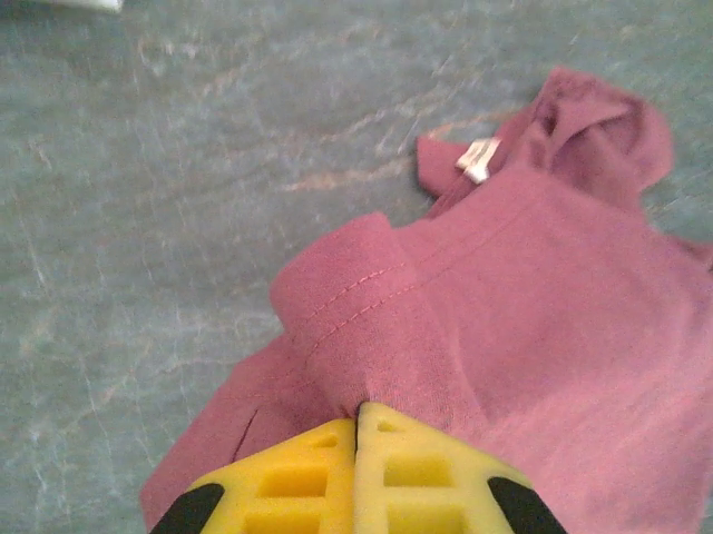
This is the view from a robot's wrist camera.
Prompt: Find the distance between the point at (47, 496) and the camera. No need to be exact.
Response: Around 19 centimeters.

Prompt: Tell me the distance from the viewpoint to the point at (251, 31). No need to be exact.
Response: Around 29 centimeters.

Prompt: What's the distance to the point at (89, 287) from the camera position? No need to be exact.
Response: Around 22 centimeters.

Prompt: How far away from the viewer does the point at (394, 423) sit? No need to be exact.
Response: Around 8 centimeters.

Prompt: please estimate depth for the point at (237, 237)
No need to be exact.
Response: Around 24 centimeters.

